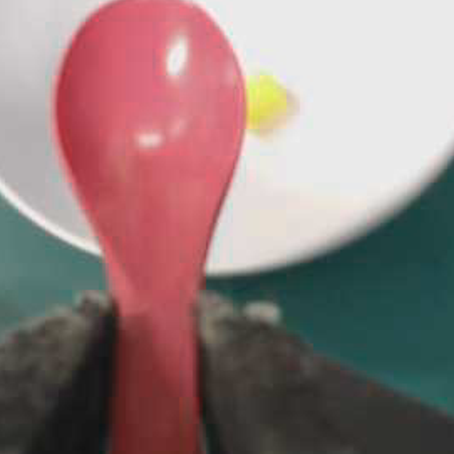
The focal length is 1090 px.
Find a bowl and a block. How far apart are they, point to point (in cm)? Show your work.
Bowl: at (381, 14), depth ≈ 33.8 cm
Block: at (270, 103), depth ≈ 33.5 cm
Difference across the image ≈ 4.5 cm
Depth difference = 33.8 − 33.5 = 0.3 cm
Straight-line distance = √(difference across the image² + depth difference²) = √(4.5² + 0.3²) = 4.5 cm
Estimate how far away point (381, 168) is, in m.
0.302
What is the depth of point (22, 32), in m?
0.337
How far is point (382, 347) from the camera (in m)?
0.337
